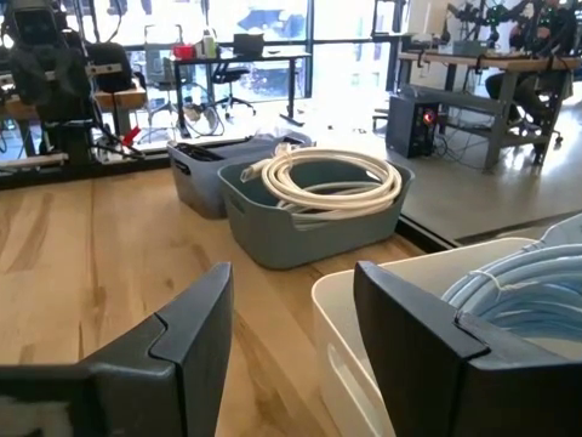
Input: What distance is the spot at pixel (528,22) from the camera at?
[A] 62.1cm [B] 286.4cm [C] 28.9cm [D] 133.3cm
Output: [B] 286.4cm
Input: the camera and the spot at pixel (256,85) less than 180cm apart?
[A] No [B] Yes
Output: [A] No
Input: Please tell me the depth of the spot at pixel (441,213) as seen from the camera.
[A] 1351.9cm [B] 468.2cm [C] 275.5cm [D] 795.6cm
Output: [C] 275.5cm
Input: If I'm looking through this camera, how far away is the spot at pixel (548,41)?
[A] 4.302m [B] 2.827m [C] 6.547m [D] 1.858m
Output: [B] 2.827m
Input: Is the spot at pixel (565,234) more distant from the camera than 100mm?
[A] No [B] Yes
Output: [B] Yes
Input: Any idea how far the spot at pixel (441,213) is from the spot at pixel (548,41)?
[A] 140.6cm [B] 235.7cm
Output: [A] 140.6cm
